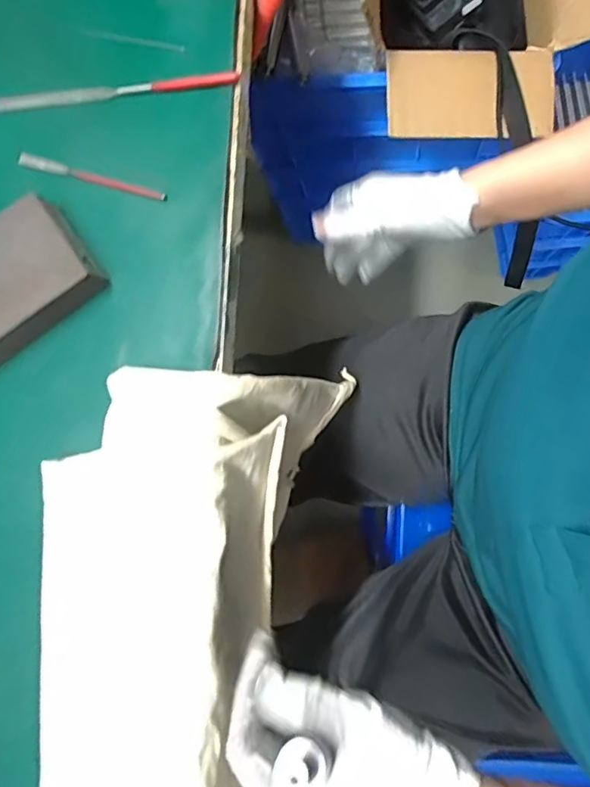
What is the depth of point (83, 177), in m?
0.339
